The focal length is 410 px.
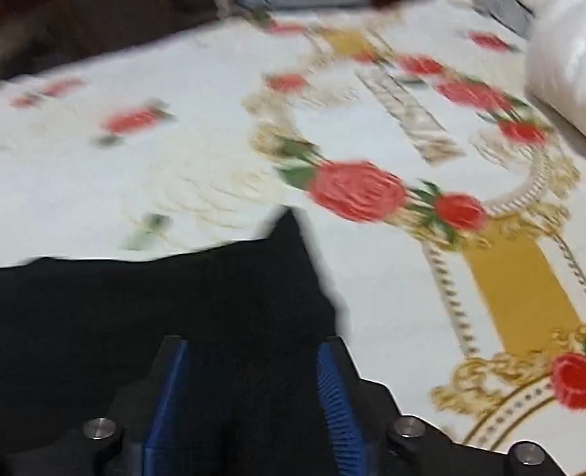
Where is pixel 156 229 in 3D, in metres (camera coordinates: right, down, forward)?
(-0.128, -0.008, 0.374)

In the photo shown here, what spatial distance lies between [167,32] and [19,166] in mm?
1005

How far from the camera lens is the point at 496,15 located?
796 mm

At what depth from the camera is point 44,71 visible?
1.304 metres

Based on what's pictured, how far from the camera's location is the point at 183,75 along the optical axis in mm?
670

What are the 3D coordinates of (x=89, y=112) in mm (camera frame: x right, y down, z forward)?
(-333, -211, 602)

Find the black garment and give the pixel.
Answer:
(52, 333)

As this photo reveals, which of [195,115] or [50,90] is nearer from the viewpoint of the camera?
[195,115]

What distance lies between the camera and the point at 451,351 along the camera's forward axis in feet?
0.878

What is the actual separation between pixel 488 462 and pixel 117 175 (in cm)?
46.9

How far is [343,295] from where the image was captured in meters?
0.308

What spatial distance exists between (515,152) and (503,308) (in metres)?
0.232

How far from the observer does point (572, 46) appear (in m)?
0.384

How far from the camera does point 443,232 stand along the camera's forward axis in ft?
1.146

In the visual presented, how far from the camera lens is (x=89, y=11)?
48.58 inches

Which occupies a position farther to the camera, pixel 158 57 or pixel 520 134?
pixel 158 57

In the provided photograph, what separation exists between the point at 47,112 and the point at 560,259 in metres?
0.795

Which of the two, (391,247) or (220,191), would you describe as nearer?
(391,247)
